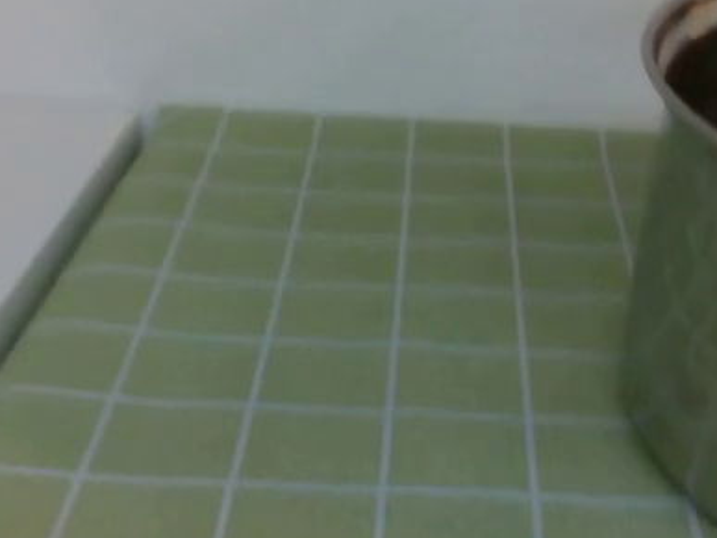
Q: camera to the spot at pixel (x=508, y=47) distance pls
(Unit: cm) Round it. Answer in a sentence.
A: Along the camera's viewing axis, the spot at pixel (x=508, y=47) is 67 centimetres out.
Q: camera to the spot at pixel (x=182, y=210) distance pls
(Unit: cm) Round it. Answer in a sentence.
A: Along the camera's viewing axis, the spot at pixel (x=182, y=210) is 62 centimetres out.
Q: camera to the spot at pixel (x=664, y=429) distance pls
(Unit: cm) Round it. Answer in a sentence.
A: Along the camera's viewing axis, the spot at pixel (x=664, y=429) is 41 centimetres out.
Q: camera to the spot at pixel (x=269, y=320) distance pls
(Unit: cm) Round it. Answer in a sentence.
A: Along the camera's viewing axis, the spot at pixel (x=269, y=320) is 52 centimetres out.
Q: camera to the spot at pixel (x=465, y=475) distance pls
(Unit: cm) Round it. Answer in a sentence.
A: Along the camera's viewing axis, the spot at pixel (x=465, y=475) is 42 centimetres out.
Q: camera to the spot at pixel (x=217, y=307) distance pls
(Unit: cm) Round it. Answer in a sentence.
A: Along the camera's viewing axis, the spot at pixel (x=217, y=307) is 53 centimetres out.
